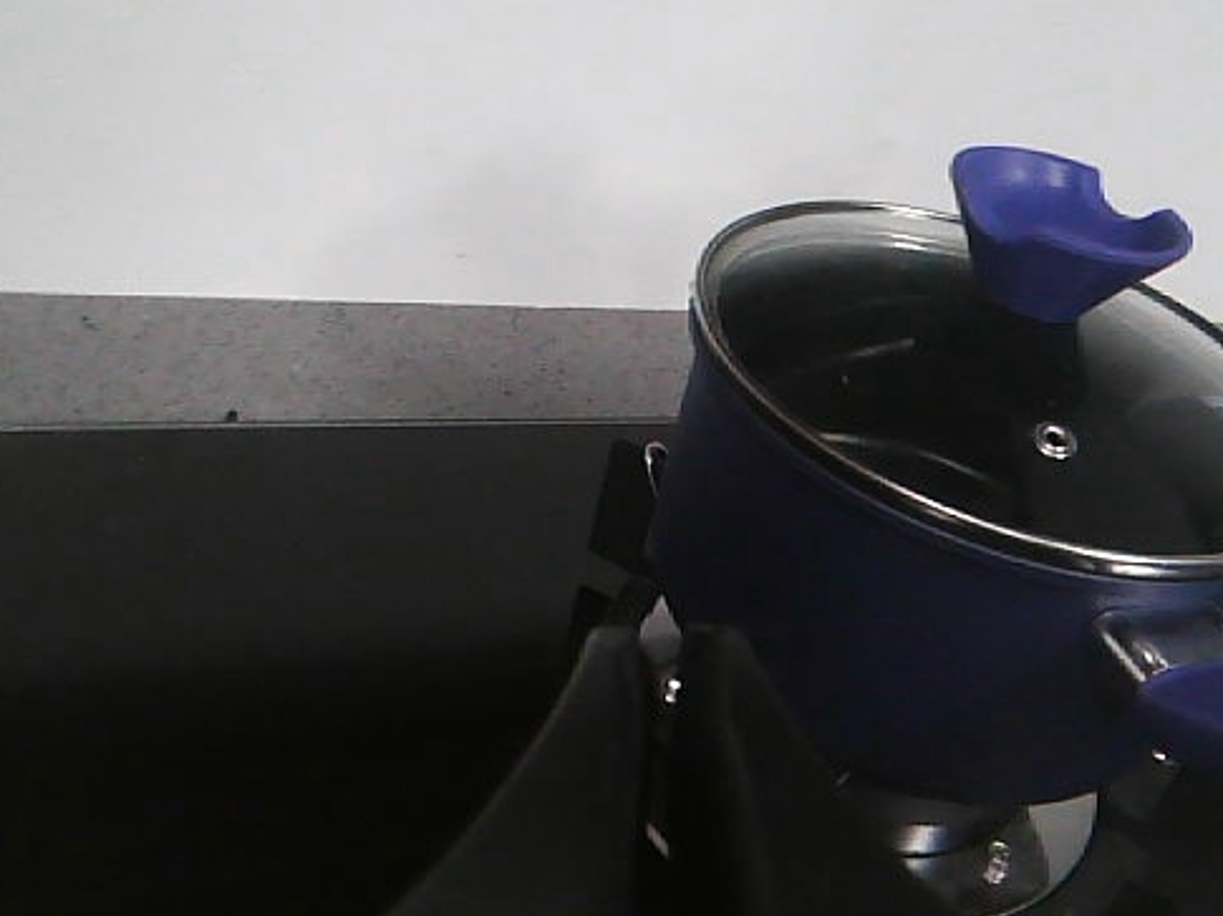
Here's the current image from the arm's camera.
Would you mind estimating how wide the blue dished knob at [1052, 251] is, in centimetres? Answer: My estimate is 4.5cm.
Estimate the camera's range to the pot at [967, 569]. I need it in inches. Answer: 10.6in, roughly.
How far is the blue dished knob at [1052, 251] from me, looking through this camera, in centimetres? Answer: The depth is 28.3cm.
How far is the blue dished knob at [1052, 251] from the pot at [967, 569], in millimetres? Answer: Somewhere around 75mm.
